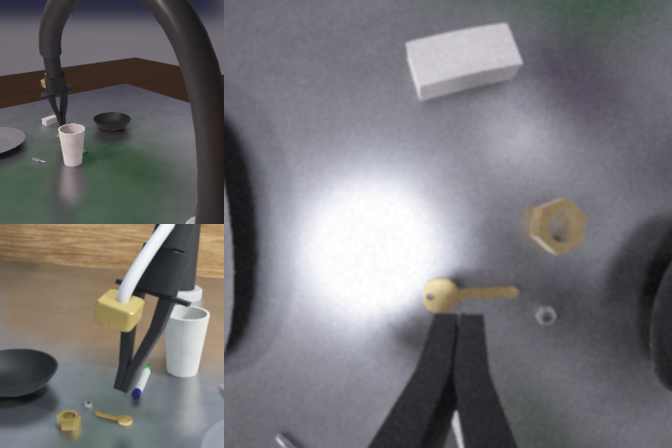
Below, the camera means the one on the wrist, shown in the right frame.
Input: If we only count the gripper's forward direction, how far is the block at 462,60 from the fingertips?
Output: 0.056 m
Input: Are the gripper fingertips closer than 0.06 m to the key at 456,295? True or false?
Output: True
